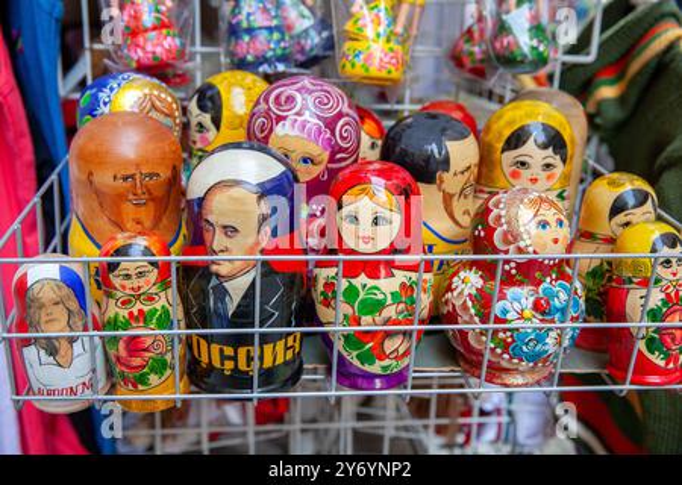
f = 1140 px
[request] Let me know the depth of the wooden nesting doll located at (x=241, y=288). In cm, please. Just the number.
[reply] 76.7
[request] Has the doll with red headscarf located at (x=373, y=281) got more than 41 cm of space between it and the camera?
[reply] Yes
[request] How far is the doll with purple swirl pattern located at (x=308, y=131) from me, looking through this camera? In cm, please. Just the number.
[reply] 84.1
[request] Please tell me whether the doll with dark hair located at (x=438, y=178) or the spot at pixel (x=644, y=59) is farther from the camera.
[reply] spot at pixel (x=644, y=59)
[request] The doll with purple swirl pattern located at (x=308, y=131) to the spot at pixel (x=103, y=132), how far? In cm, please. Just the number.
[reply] 15.0
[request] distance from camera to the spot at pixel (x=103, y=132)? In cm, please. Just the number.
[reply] 78.8
